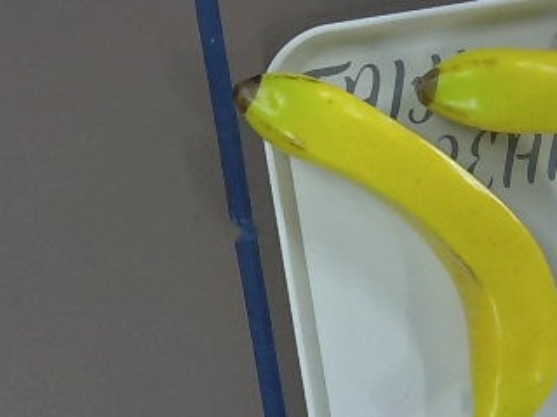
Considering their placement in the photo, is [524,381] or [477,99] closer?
[477,99]

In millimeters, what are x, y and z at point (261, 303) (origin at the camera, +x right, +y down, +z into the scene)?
(-8, 43, 367)

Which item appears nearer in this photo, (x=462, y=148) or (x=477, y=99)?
(x=477, y=99)

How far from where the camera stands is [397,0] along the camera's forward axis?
1.173 ft

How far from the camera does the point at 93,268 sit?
0.355 meters

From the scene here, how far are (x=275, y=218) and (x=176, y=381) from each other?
0.087 meters

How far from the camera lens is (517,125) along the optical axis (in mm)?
342

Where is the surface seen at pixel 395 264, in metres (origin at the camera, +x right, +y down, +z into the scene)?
(0.053, 0.025, 0.372)

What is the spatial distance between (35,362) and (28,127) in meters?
0.105

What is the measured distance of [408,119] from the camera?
1.197 feet

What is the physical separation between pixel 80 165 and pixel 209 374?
11.0 cm

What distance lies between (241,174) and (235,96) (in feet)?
0.145

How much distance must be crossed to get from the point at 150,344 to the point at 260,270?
59 millimetres

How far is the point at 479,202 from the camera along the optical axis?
0.340 m

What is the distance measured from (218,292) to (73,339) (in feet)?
0.222

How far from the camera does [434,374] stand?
38.0cm

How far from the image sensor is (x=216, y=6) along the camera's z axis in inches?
13.67

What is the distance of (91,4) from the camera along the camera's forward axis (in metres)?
0.340

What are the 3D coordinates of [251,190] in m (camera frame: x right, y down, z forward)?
(-0.012, -0.008, 0.360)

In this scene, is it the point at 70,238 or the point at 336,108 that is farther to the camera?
the point at 70,238

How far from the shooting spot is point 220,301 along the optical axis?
0.365 metres
